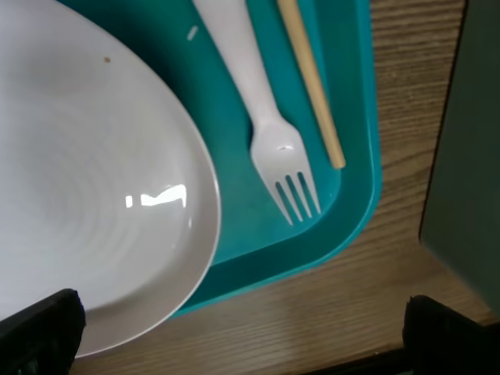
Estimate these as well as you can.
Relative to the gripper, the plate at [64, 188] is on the left.
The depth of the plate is 15.4 centimeters.
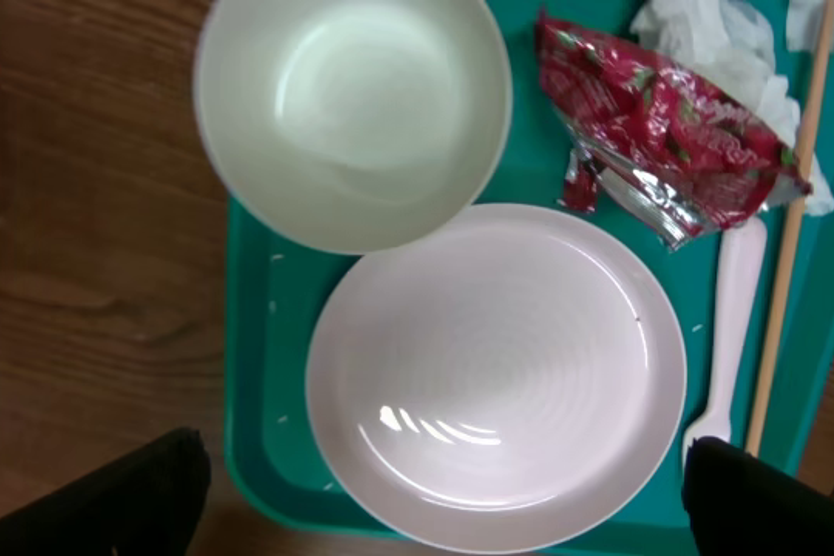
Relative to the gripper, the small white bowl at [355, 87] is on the left.
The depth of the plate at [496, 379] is 26.4 centimeters.
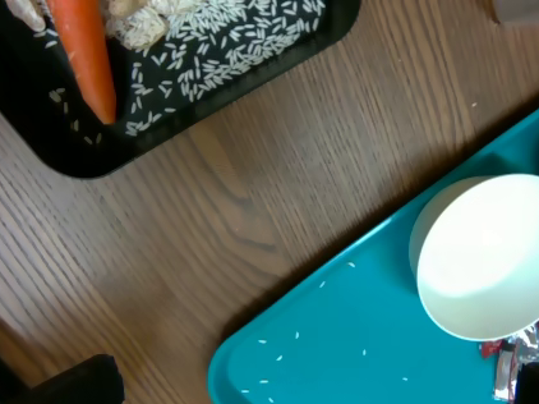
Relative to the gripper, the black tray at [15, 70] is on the left.
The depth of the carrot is 21.1 centimeters.
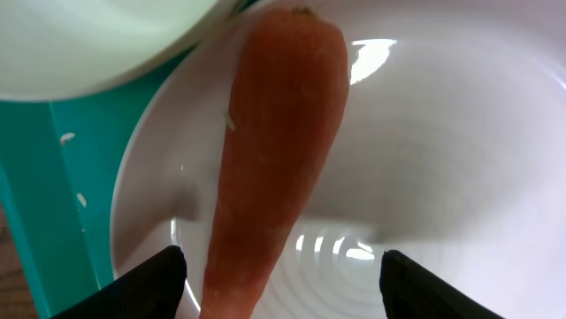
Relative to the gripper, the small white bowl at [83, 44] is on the left.
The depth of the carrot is 7.1 centimeters.
